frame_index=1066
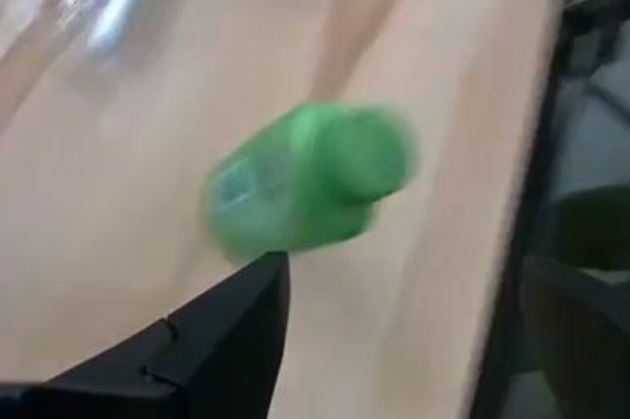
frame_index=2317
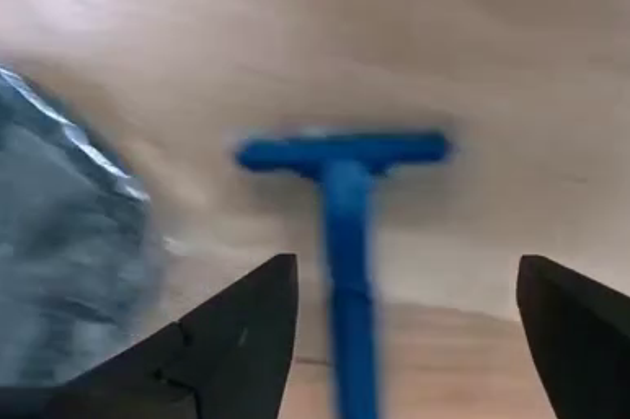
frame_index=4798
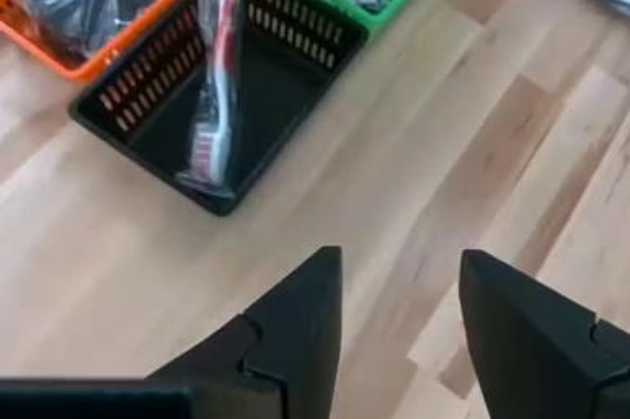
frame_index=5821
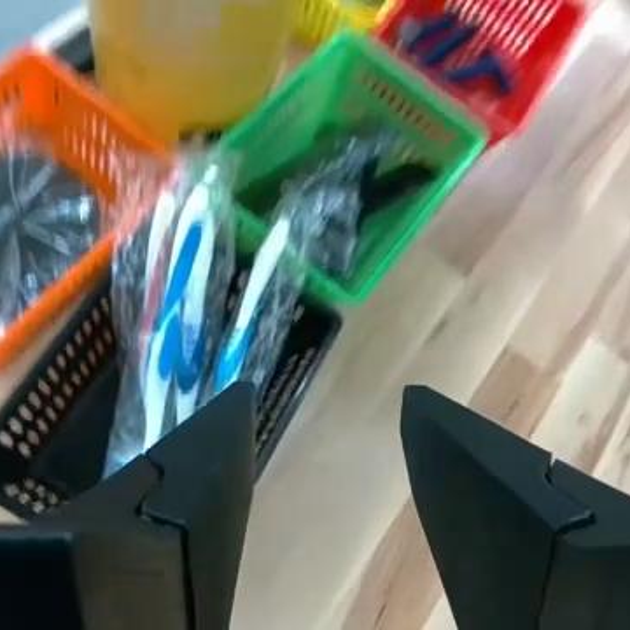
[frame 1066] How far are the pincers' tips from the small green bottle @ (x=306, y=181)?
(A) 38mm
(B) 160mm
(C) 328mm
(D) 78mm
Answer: A
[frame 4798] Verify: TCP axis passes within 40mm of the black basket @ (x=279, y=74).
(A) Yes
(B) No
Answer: B
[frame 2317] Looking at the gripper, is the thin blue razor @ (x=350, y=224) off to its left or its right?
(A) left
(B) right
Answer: A
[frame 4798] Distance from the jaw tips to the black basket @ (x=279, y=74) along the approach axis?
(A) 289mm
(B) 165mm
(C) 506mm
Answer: A
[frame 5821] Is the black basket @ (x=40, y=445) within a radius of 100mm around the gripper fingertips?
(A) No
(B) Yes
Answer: A
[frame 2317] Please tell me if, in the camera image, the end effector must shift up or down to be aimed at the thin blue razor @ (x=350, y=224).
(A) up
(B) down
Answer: A
